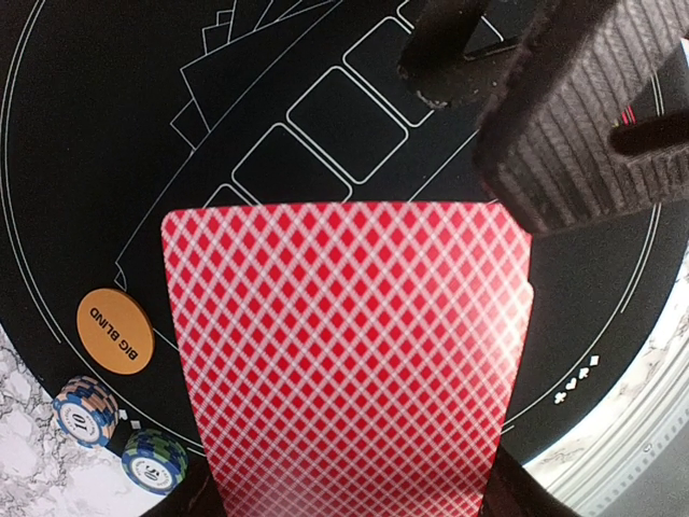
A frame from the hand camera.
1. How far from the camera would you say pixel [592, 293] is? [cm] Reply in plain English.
From the viewpoint of this photo, pixel [592, 293] is 18.0 centimeters away.
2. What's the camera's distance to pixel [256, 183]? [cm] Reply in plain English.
The range from the camera to pixel [256, 183] is 15.2 centimeters.
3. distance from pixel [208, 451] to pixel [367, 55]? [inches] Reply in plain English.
distance from pixel [208, 451] to pixel [367, 55] is roughly 6.1 inches
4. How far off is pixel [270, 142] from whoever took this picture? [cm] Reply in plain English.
The z-distance from the camera to pixel [270, 142] is 14.8 centimeters.
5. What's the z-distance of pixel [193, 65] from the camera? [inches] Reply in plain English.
From where the picture was taken, pixel [193, 65] is about 5.4 inches away.
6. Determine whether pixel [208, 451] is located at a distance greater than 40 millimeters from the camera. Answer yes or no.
Yes
